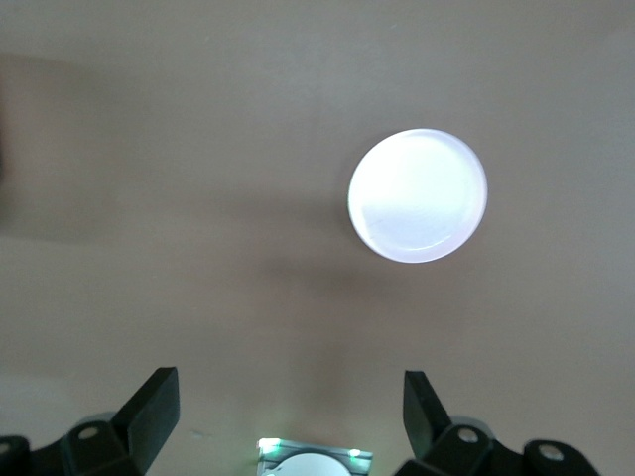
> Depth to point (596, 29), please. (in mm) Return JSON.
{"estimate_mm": 471}
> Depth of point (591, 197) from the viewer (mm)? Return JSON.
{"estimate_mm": 528}
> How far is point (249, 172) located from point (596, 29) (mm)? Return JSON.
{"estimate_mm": 476}
